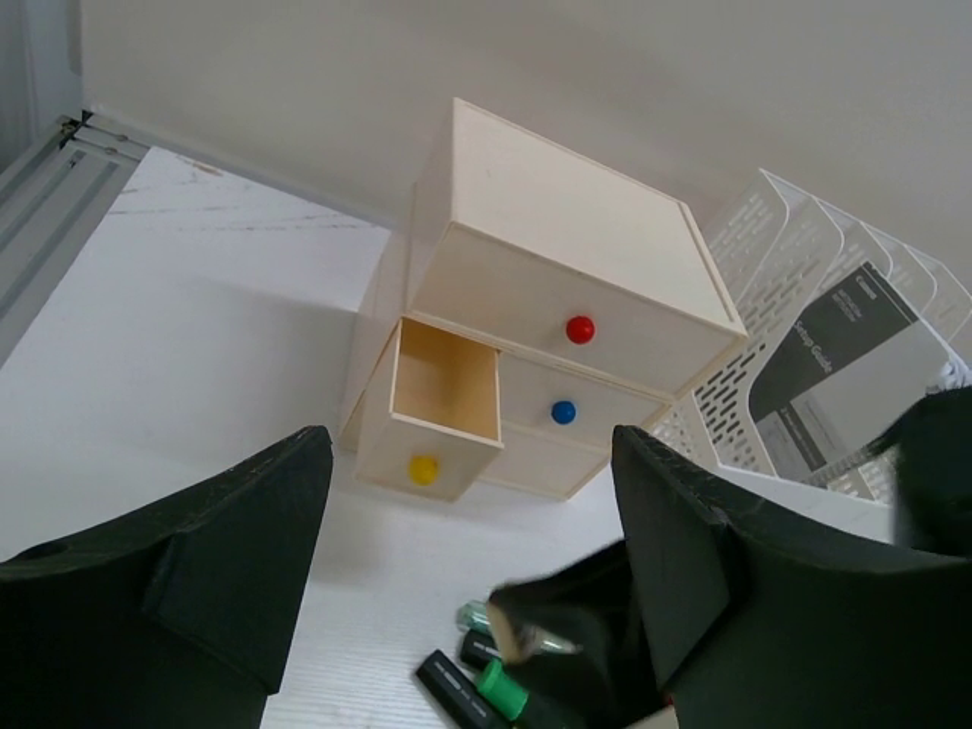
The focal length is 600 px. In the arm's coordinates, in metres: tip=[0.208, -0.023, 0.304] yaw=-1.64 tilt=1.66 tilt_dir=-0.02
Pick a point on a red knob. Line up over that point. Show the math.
Red knob: pixel (582, 330)
Spot straight below the gripper: below the image
Offset right in the image: about 0.122 m
Offset up in the image: about 0.205 m
Image right, in the arm's axes = (cos(yaw), sin(yaw)) = (cos(-1.64), sin(-1.64)) = (-0.069, -0.998)
Image up, in the arm's axes = (-sin(yaw), cos(yaw)) = (0.998, -0.069)
Move = offset right * image right + offset up * image up = 0.122 * (-0.069, -0.998) + 0.205 * (0.998, -0.069) = (0.196, -0.136) m
Goal = tip + move = (0.208, -0.023) + (0.196, -0.136) = (0.404, -0.159) m
Length of the move = sqrt(0.196^2 + (-0.136)^2) = 0.239 m
Lined up to begin with (within 0.02 m)? 0.239 >= 0.02, so no
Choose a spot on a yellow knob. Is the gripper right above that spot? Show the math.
Yellow knob: pixel (422, 470)
Spot straight below the gripper: below the image
Offset right in the image: about 0.049 m
Offset up in the image: about 0.123 m
Image right, in the arm's axes = (cos(yaw), sin(yaw)) = (cos(-1.64), sin(-1.64)) = (-0.069, -0.998)
Image up, in the arm's axes = (-sin(yaw), cos(yaw)) = (0.998, -0.069)
Move = offset right * image right + offset up * image up = 0.049 * (-0.069, -0.998) + 0.123 * (0.998, -0.069) = (0.119, -0.057) m
Goal = tip + move = (0.208, -0.023) + (0.119, -0.057) = (0.327, -0.080) m
Length of the move = sqrt(0.119^2 + (-0.057)^2) = 0.132 m
Lined up (within 0.02 m)? 0.132 >= 0.02, so no
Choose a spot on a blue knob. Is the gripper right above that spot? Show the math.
Blue knob: pixel (562, 410)
Spot straight below the gripper: below the image
Offset right in the image: about 0.156 m
Offset up in the image: about 0.210 m
Image right, in the arm's axes = (cos(yaw), sin(yaw)) = (cos(-1.64), sin(-1.64)) = (-0.069, -0.998)
Image up, in the arm's axes = (-sin(yaw), cos(yaw)) = (0.998, -0.069)
Move = offset right * image right + offset up * image up = 0.156 * (-0.069, -0.998) + 0.210 * (0.998, -0.069) = (0.199, -0.170) m
Goal = tip + move = (0.208, -0.023) + (0.199, -0.170) = (0.407, -0.193) m
Length of the move = sqrt(0.199^2 + (-0.170)^2) = 0.262 m
Lined up (within 0.02 m)? 0.262 >= 0.02, so no
